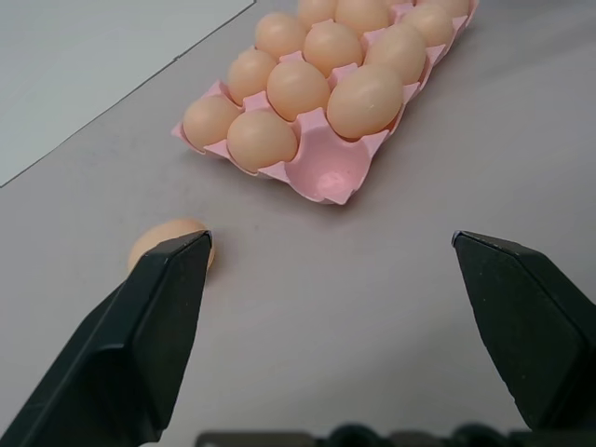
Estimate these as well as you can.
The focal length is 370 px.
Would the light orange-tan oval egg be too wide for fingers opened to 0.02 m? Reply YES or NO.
YES

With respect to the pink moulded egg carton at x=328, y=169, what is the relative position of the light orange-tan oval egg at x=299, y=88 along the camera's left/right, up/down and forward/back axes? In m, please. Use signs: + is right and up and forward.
-0.018, +0.050, -0.004

